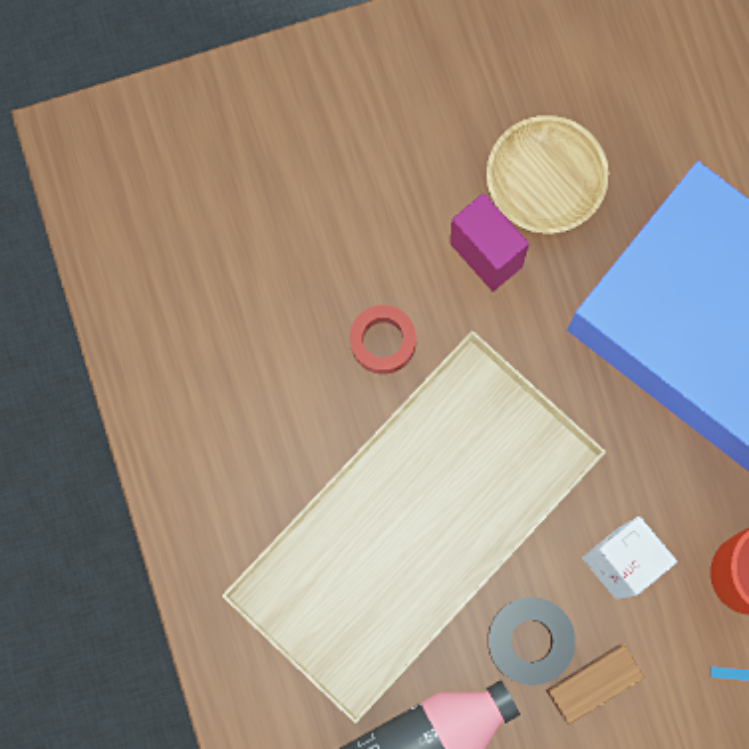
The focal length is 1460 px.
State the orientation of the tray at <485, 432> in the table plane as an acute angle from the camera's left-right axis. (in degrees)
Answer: 47°.
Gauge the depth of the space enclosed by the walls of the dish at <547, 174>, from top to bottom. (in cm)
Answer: 1.9 centimetres.
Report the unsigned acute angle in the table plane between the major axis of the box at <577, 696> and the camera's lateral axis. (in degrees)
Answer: 31°.
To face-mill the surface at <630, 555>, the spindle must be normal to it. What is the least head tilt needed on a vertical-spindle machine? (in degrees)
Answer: 0°.
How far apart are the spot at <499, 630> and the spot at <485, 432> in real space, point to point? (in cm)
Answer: 15.7 centimetres.
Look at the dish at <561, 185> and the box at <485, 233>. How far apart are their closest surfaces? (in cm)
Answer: 1.2 centimetres.
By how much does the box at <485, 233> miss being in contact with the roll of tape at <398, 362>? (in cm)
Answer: 6.7 centimetres.
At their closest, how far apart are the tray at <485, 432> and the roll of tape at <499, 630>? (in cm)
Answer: 2.3 centimetres.
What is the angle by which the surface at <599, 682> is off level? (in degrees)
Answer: 0°.
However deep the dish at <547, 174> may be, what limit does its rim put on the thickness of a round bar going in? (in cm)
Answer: 8.9 centimetres.
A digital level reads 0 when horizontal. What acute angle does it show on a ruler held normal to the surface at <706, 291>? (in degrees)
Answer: 90°.
